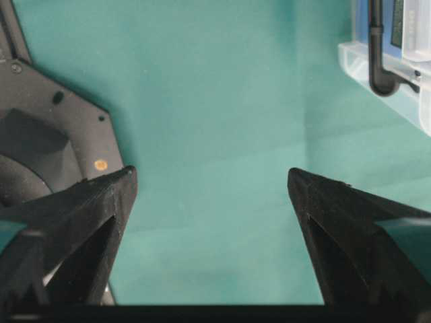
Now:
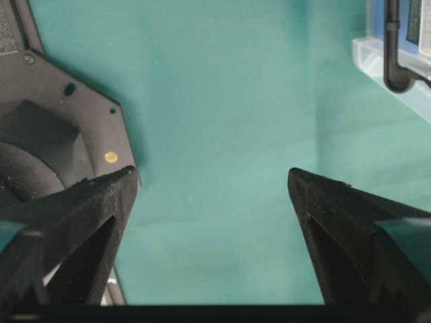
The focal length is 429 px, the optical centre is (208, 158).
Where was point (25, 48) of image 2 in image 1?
[13, 58]
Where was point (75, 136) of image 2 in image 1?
[64, 145]
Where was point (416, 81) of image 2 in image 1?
[401, 85]
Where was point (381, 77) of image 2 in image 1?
[367, 81]
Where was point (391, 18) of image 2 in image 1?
[375, 23]
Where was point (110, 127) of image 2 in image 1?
[100, 135]
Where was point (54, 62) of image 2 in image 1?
[43, 70]
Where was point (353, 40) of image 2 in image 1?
[339, 45]
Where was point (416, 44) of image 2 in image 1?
[400, 48]
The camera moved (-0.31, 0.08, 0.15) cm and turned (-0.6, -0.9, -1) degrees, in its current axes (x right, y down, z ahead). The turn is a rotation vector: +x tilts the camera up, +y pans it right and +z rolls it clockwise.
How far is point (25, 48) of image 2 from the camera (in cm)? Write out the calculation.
Match in image 1: (13, 58)
Lens distortion: small
Corrected for the turn = (13, 58) rotated by (0.6, 0.9, 1) degrees = (22, 51)
Disparity in x = 22 − 25 = -3 px, too small to triangulate
Estimated depth ≈ 35.6 cm
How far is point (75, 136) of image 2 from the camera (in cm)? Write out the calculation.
Match in image 1: (64, 145)
Lens distortion: small
Corrected for the turn = (64, 145) rotated by (0.6, 0.9, 1) degrees = (72, 138)
Disparity in x = 72 − 75 = -3 px, too small to triangulate
Estimated depth ≈ 39.4 cm
